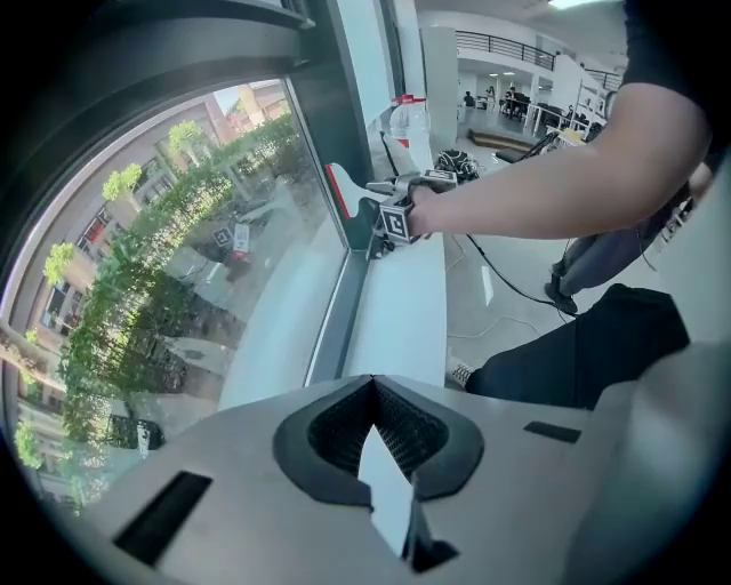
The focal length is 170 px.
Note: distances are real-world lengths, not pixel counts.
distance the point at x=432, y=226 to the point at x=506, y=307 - 97.3 centimetres
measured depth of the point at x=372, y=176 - 44.5 centimetres
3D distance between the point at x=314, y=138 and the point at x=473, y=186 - 37.8 centimetres
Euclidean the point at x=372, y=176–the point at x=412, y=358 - 53.9 centimetres
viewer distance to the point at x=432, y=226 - 24.5 centimetres
